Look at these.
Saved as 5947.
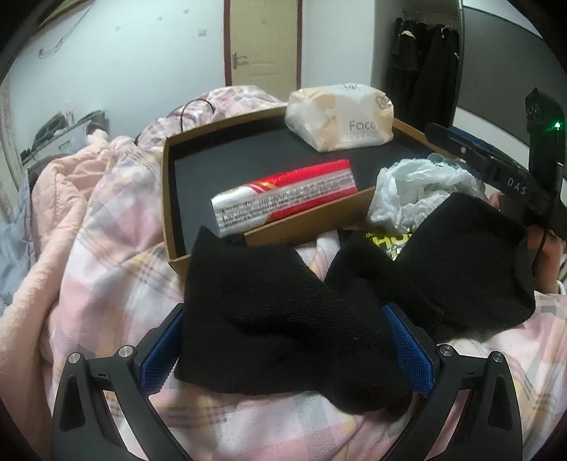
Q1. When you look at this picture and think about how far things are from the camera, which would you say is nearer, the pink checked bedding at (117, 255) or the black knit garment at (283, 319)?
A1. the black knit garment

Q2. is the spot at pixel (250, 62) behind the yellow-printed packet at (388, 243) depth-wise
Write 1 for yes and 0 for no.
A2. 1

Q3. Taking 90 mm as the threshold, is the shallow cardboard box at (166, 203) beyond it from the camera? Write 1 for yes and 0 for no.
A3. 1

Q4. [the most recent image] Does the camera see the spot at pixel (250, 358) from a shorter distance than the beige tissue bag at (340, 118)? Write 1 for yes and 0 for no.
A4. 1

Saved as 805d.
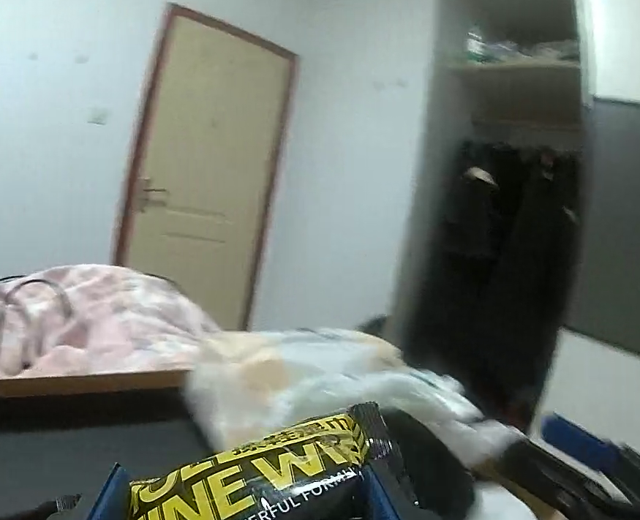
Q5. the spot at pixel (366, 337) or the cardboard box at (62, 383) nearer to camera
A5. the cardboard box at (62, 383)

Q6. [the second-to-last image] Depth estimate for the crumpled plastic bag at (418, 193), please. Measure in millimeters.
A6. ~129 mm

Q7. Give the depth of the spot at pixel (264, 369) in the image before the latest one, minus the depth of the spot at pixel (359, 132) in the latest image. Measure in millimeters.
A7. -2261 mm

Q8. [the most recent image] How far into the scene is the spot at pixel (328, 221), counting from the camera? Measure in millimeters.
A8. ~2413 mm

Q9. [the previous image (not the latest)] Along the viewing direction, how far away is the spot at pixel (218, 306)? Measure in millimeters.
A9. ~91 mm

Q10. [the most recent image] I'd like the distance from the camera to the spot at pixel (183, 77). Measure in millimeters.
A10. ~2253 mm

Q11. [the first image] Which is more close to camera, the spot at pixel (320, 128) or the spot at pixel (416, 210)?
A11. the spot at pixel (416, 210)

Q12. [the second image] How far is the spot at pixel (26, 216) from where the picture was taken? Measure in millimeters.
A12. ~1793 mm

